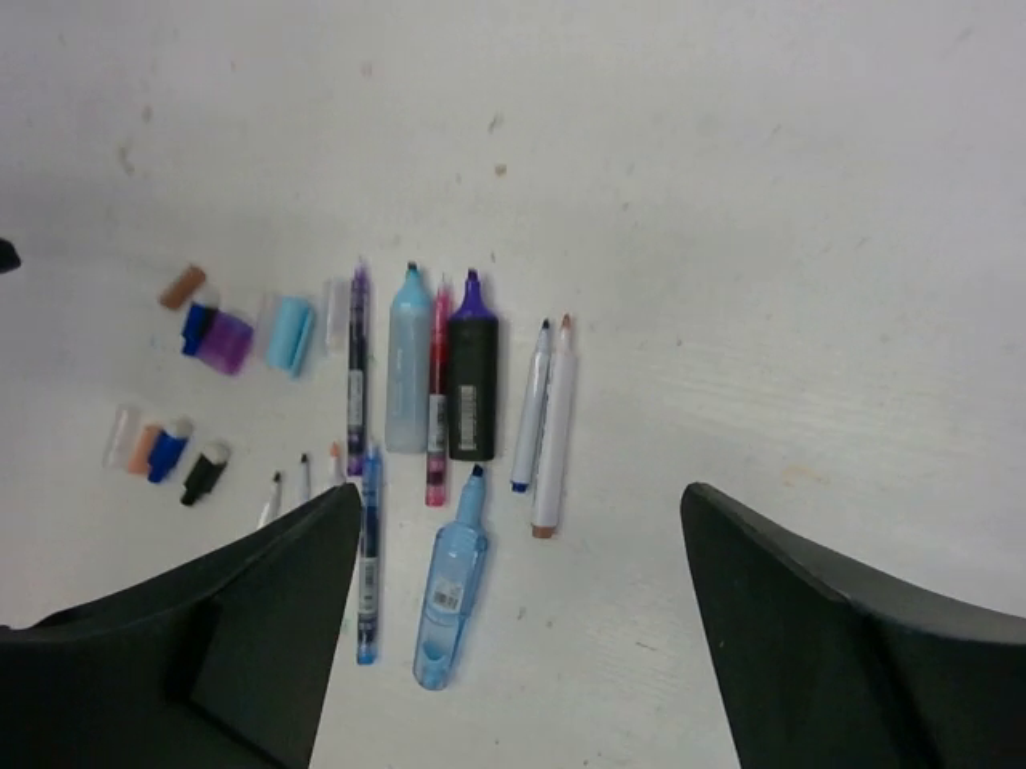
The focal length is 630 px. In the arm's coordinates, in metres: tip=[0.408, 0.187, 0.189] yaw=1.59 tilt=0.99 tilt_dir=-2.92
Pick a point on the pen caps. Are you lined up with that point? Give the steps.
Pen caps: pixel (226, 342)
Where the gripper would land, going straight down: (621, 458)
Offset right in the picture ~ -0.227 m
Offset up in the picture ~ 0.065 m
Picture right, in the arm's axes = (cos(yaw), sin(yaw)) = (cos(1.59), sin(1.59)) = (-0.019, 1.000)
Picture up, in the arm's axes = (-sin(yaw), cos(yaw)) = (-1.000, -0.019)
Move = offset right * picture right + offset up * picture up = -0.227 * (-0.019, 1.000) + 0.065 * (-1.000, -0.019) = (-0.061, -0.228) m
Goal = tip + move = (0.408, 0.187) + (-0.061, -0.228) = (0.347, -0.041) m
Length of the move = sqrt((-0.061)**2 + (-0.228)**2) = 0.236 m
Lined up (within 0.02 m)? 0.236 >= 0.02, so no
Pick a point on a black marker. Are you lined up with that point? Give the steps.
Black marker: pixel (470, 377)
Where the gripper would land, going straight down: (621, 458)
Offset right in the picture ~ -0.074 m
Offset up in the picture ~ 0.040 m
Picture right, in the arm's axes = (cos(yaw), sin(yaw)) = (cos(1.59), sin(1.59)) = (-0.019, 1.000)
Picture up, in the arm's axes = (-sin(yaw), cos(yaw)) = (-1.000, -0.019)
Move = offset right * picture right + offset up * picture up = -0.074 * (-0.019, 1.000) + 0.040 * (-1.000, -0.019) = (-0.039, -0.075) m
Goal = tip + move = (0.408, 0.187) + (-0.039, -0.075) = (0.369, 0.112) m
Length of the move = sqrt((-0.039)**2 + (-0.075)**2) = 0.085 m
Lined up (within 0.02 m)? 0.085 >= 0.02, so no
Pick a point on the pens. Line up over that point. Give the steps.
Pens: pixel (407, 361)
Where the gripper would land, going straight down: (621, 458)
Offset right in the picture ~ -0.109 m
Offset up in the picture ~ 0.050 m
Picture right, in the arm's axes = (cos(yaw), sin(yaw)) = (cos(1.59), sin(1.59)) = (-0.019, 1.000)
Picture up, in the arm's axes = (-sin(yaw), cos(yaw)) = (-1.000, -0.019)
Move = offset right * picture right + offset up * picture up = -0.109 * (-0.019, 1.000) + 0.050 * (-1.000, -0.019) = (-0.048, -0.110) m
Goal = tip + move = (0.408, 0.187) + (-0.048, -0.110) = (0.360, 0.077) m
Length of the move = sqrt((-0.048)**2 + (-0.110)**2) = 0.120 m
Lined up before moving (within 0.02 m)? 0.120 >= 0.02, so no
